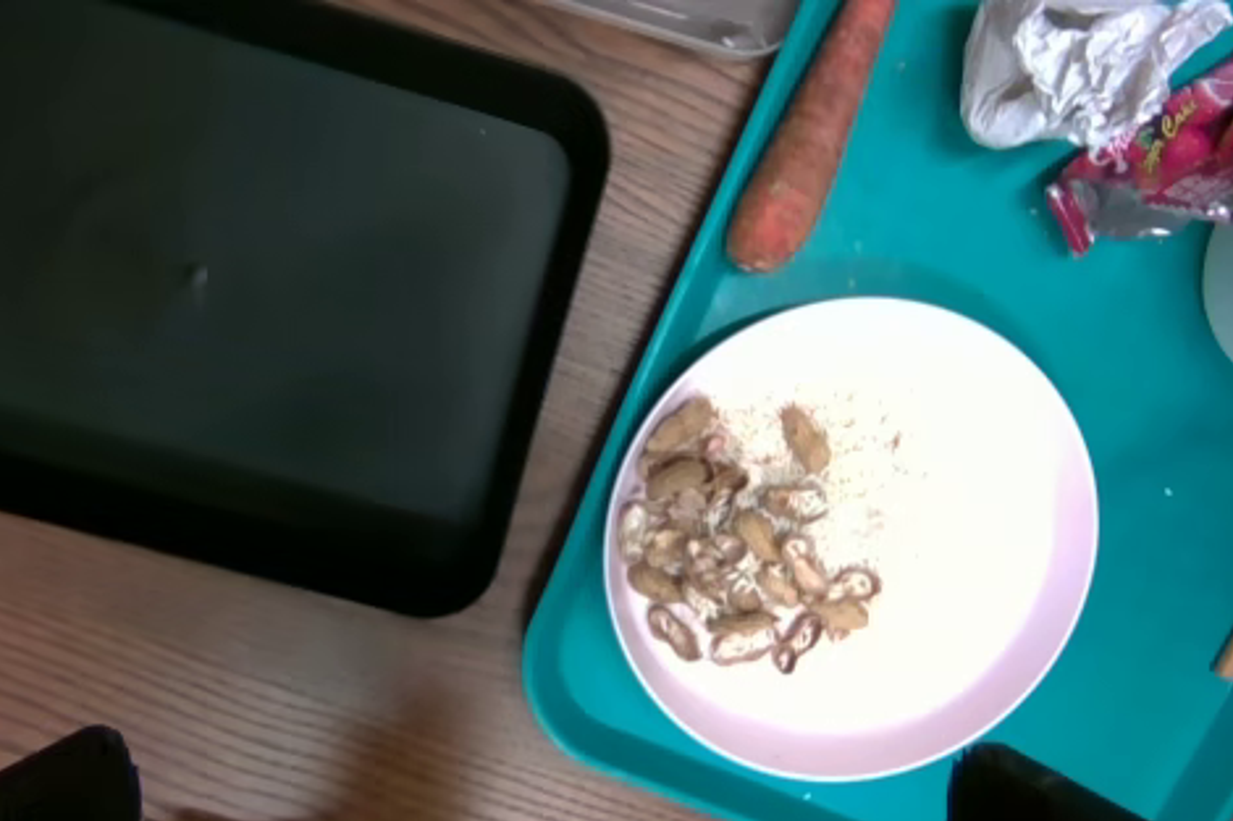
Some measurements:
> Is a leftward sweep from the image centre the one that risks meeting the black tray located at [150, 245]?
Yes
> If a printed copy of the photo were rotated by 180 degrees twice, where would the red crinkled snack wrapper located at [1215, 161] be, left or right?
Right
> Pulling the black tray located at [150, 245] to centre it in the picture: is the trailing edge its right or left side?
Left
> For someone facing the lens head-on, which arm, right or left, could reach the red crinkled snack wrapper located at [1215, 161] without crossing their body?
Left
